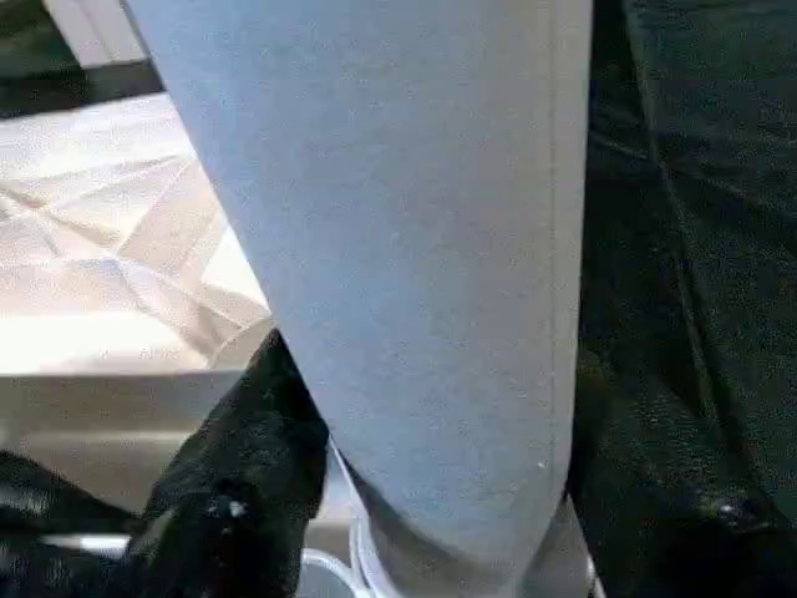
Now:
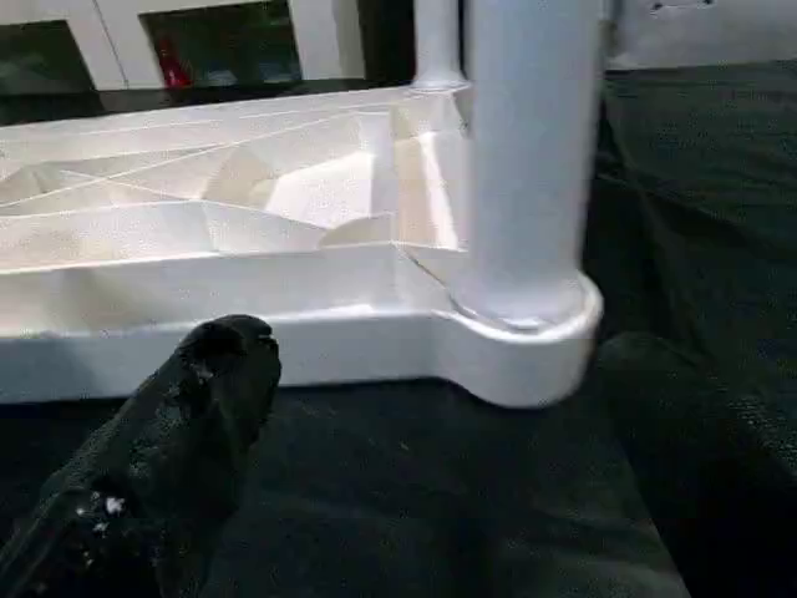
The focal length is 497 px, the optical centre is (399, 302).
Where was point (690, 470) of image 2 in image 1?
on the gripper
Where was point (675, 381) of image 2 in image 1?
on the gripper
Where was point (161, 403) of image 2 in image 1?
on the gripper
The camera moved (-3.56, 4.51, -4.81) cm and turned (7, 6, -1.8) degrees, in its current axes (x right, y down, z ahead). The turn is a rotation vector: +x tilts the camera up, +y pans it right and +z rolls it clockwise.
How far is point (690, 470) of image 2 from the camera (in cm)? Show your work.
Match in image 1: it moves with the camera, so can't triangulate
Depth ≈ 6.8 cm
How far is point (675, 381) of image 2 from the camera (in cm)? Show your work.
Match in image 1: it moves with the camera, so can't triangulate
Depth ≈ 7.5 cm
